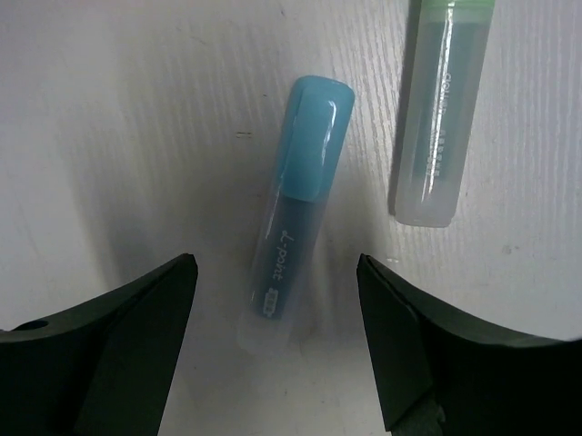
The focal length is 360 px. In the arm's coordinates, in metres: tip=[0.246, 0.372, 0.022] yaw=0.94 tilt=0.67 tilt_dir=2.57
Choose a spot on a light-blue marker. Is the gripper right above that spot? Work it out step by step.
Light-blue marker: at (296, 209)
Going straight down, the gripper lands at: (276, 262)
Error right in the picture ≈ 0.008 m
Error up in the picture ≈ 0.023 m
Picture right, in the arm's axes = (cos(yaw), sin(yaw)) = (cos(0.94), sin(0.94)) = (0.590, 0.808)
Picture up, in the arm's axes = (-sin(yaw), cos(yaw)) = (-0.808, 0.590)
Move = error right · picture right + error up · picture up = 0.008 · (0.590, 0.808) + 0.023 · (-0.808, 0.590) = (-0.014, 0.020) m
New position = tip + move = (0.246, 0.372) + (-0.014, 0.020) = (0.232, 0.392) m
Distance to move = √((-0.014)² + 0.020²) = 0.024 m
Lined up (within 0.02 m)? 0.024 ≥ 0.02, so no
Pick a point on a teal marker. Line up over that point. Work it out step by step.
Teal marker: at (441, 118)
Going straight down, the gripper lands at: (276, 262)
Error right in the picture ≈ 0.060 m
Error up in the picture ≈ 0.057 m
Picture right, in the arm's axes = (cos(yaw), sin(yaw)) = (cos(0.94), sin(0.94)) = (0.590, 0.808)
Picture up, in the arm's axes = (-sin(yaw), cos(yaw)) = (-0.808, 0.590)
Move = error right · picture right + error up · picture up = 0.060 · (0.590, 0.808) + 0.057 · (-0.808, 0.590) = (-0.011, 0.082) m
New position = tip + move = (0.246, 0.372) + (-0.011, 0.082) = (0.235, 0.454) m
Distance to move = √((-0.011)² + 0.082²) = 0.083 m
Already lined up (within 0.02 m)? 0.083 ≥ 0.02, so no
